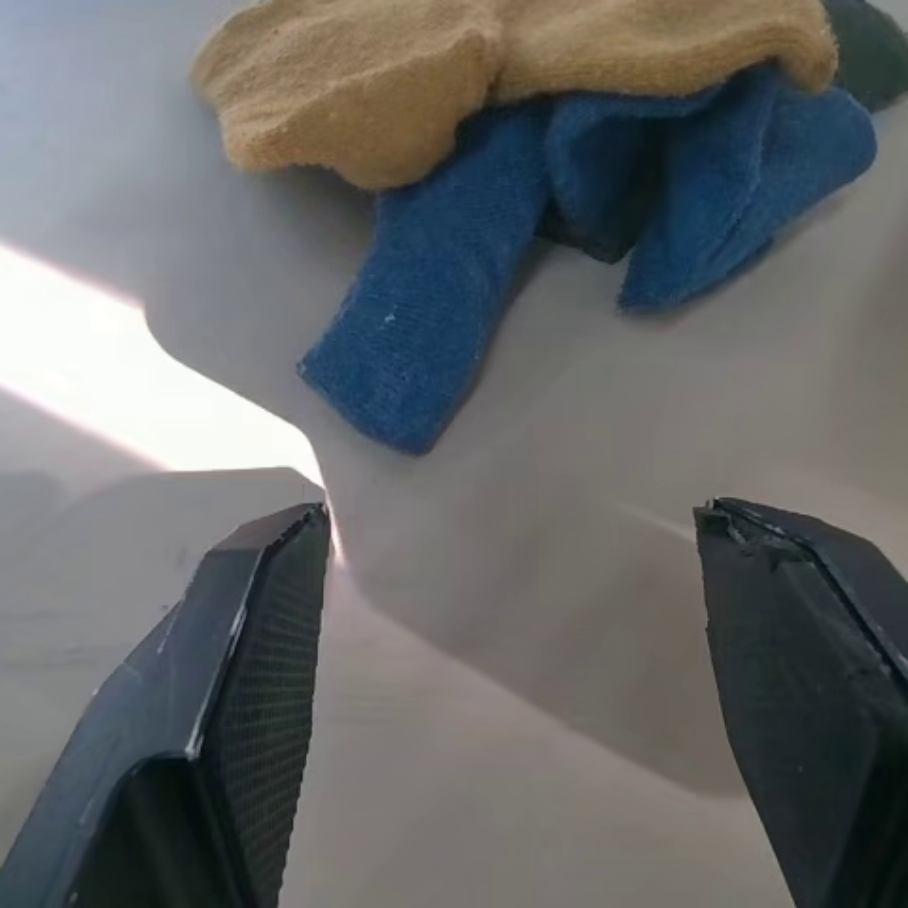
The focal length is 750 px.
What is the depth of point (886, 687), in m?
0.062
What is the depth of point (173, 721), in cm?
6.1
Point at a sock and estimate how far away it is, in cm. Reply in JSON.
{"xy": [398, 360], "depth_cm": 15.1}
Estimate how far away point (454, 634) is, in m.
0.135
